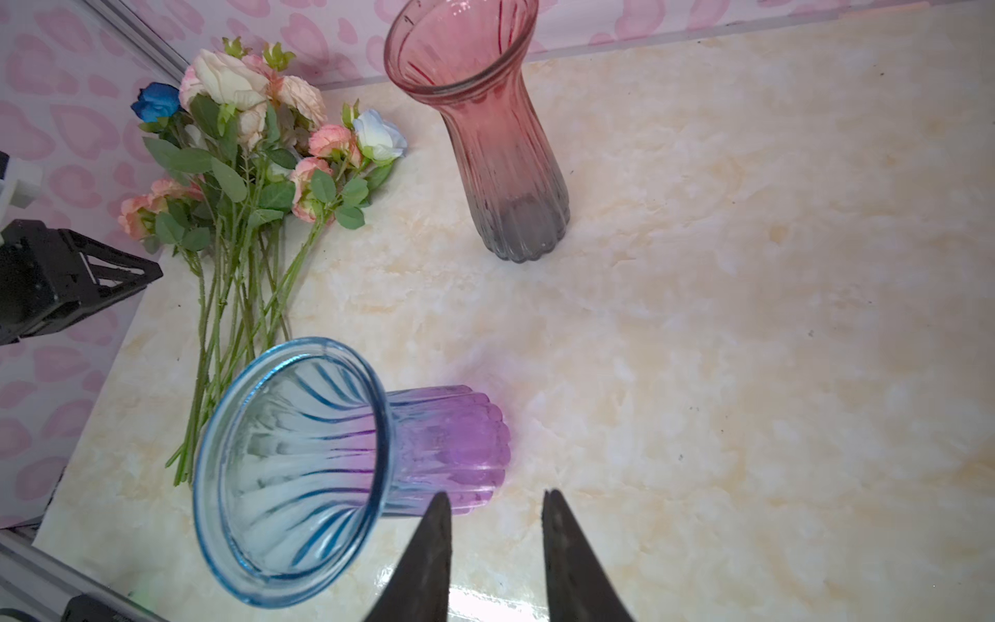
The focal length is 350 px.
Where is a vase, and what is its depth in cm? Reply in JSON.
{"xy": [323, 452], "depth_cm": 19.4}
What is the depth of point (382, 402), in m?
0.14
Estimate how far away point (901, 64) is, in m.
0.34
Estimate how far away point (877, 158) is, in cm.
32.2
